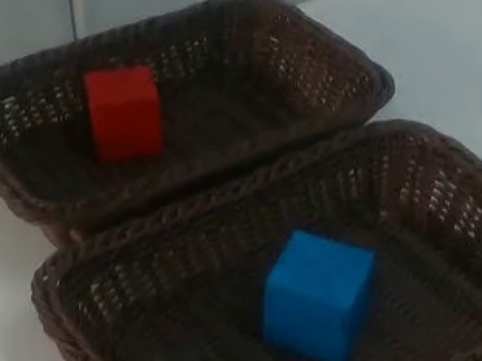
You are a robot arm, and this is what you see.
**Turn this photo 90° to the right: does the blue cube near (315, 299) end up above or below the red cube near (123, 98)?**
below

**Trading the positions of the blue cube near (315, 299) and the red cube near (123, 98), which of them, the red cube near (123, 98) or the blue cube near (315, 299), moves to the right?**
the red cube

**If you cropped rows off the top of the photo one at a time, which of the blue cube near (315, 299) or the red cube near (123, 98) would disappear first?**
the red cube

